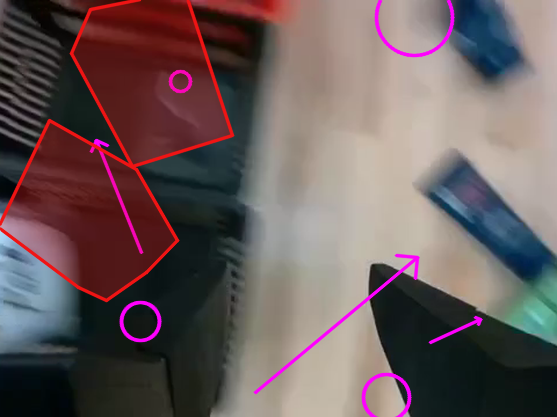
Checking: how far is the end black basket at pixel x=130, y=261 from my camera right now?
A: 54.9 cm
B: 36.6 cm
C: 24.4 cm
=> C
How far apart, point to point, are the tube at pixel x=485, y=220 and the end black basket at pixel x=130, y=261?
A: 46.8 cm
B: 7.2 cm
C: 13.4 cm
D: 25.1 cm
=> D
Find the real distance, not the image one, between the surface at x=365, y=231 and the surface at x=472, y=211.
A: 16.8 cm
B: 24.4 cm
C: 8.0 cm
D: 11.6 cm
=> C
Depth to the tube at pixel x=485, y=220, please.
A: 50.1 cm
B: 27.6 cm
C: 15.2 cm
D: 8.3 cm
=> B
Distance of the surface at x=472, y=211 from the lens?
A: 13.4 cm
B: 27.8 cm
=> B
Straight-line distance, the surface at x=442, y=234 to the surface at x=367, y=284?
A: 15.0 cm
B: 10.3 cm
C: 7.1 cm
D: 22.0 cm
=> C
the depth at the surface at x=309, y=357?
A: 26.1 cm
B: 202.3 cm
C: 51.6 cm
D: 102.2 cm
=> A
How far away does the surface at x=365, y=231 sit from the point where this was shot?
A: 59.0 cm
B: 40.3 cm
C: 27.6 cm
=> C
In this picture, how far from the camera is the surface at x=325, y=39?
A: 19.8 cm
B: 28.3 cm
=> B
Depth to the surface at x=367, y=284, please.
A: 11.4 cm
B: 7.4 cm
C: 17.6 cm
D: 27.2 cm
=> D
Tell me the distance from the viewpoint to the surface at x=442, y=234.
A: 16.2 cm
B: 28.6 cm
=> B
